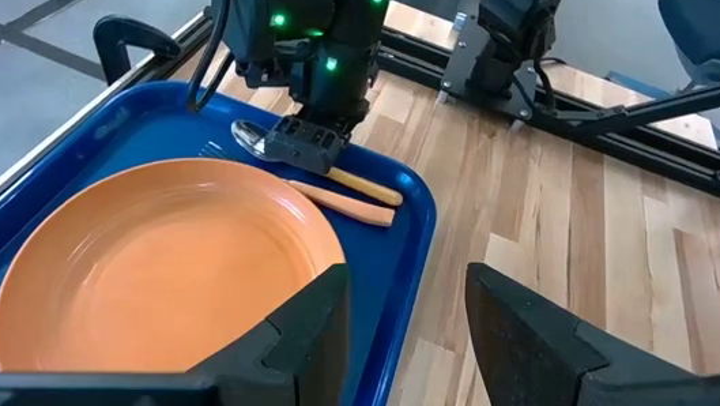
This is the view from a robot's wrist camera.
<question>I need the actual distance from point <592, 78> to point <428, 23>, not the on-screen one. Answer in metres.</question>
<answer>0.282 metres</answer>
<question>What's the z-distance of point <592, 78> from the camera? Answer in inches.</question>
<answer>27.7 inches</answer>
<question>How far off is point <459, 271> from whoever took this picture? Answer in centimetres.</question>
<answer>43.8 centimetres</answer>
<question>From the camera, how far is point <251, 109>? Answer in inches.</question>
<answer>19.4 inches</answer>
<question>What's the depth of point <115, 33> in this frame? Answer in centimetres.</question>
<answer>51.2 centimetres</answer>
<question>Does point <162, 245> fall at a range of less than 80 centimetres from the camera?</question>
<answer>Yep</answer>
